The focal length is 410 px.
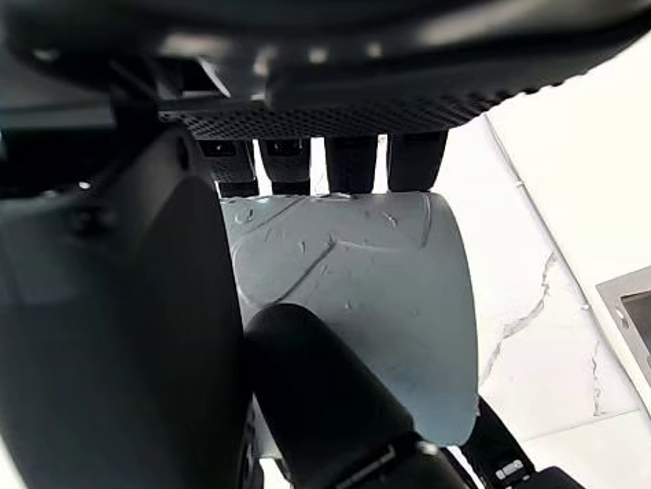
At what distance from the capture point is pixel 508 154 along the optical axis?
2.258 feet

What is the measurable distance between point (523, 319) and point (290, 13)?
0.691 m

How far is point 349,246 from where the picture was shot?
11.8cm

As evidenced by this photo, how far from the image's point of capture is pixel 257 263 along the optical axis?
4.47 inches

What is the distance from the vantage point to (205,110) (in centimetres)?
7.0

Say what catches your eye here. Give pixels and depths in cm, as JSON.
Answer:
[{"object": "cup", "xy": [377, 293], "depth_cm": 11.5}]

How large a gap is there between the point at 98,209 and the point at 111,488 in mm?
33

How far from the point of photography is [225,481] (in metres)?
0.059

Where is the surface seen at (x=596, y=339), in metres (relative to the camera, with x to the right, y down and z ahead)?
(0.390, 0.138, 0.607)

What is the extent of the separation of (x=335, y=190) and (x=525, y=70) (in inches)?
3.02

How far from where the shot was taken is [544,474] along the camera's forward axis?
0.465 feet

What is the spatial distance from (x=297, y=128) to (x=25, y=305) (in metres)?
0.056

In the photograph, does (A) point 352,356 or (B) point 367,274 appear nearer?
(A) point 352,356

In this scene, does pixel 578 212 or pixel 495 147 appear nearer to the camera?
pixel 578 212

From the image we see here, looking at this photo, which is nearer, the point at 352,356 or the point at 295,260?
the point at 352,356

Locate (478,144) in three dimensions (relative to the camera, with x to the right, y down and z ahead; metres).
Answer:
(0.258, -0.168, 0.720)

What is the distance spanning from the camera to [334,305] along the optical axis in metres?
0.113

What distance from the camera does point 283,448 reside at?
65 mm
